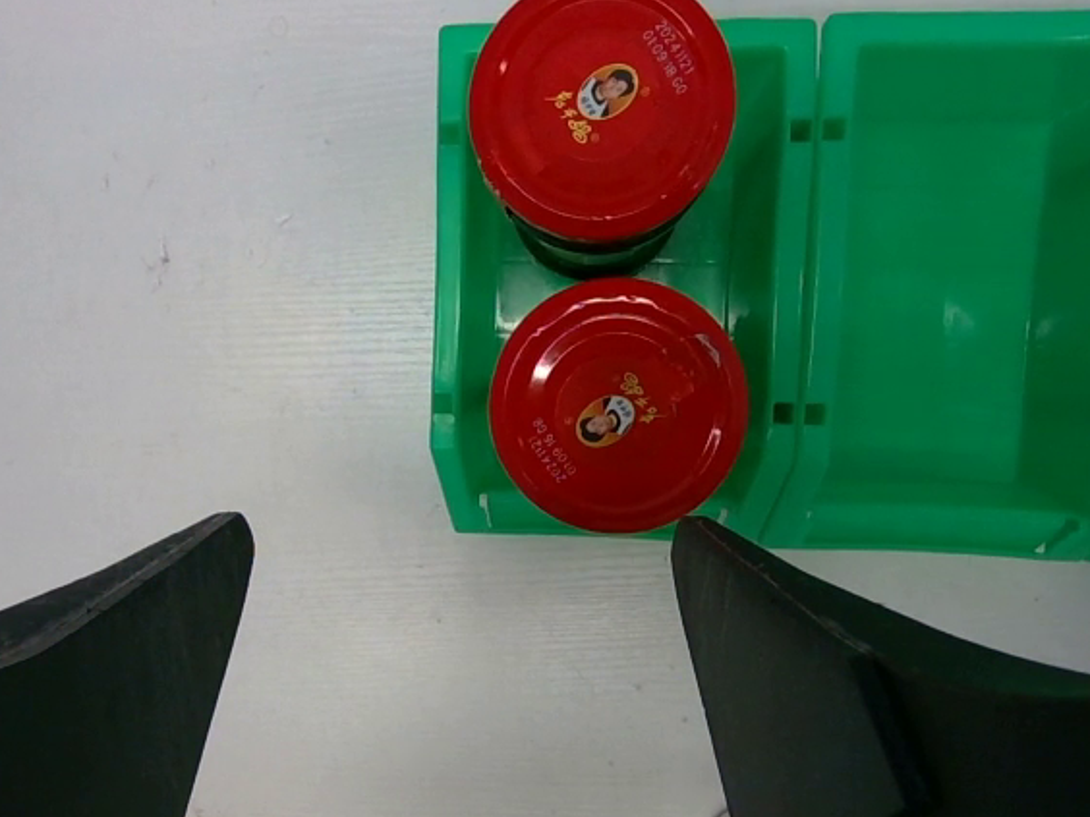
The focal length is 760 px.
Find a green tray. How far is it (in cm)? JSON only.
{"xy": [957, 414], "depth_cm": 30.8}
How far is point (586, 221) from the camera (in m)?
0.188
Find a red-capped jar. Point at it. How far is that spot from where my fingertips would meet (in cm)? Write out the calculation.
Where the fingertips would meet: at (461, 530), depth: about 14.9 cm
Red-capped jar: at (602, 84), depth: about 18.4 cm
Ahead = object depth - fingertip depth = 18.4 - 14.9 = 3.5 cm
Right of the fingertips: about 3.3 cm
Down from the fingertips: about -10.5 cm
Distance = sqrt(ahead^2 + right^2 + down^2) = sqrt(3.5^2 + 3.3^2 + (-10.5)^2) = 11.5 cm
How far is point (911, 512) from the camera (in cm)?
27.3
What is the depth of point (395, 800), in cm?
35.8
